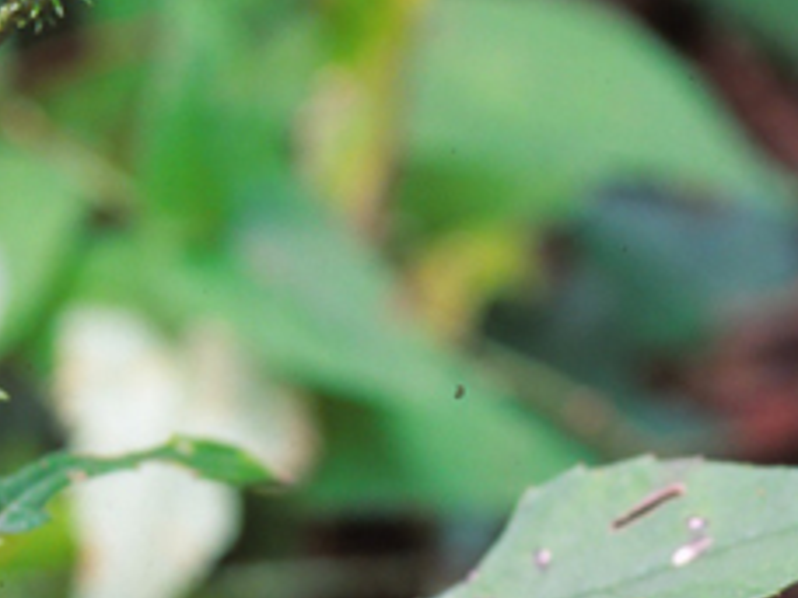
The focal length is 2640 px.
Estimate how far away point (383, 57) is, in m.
0.54
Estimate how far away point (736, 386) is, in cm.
59.1
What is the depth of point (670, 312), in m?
0.57
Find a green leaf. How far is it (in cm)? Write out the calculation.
Position in the image: (561, 103)
Endpoints: (418, 68), (789, 187)
Span in the image = √((789 - 418)² + (187 - 68)²) = 390 px
Physical span ≈ 7.9 cm
Depth = focal length · physical span / span in the image = 2640 · 7.9 / 390 = 53.5 cm
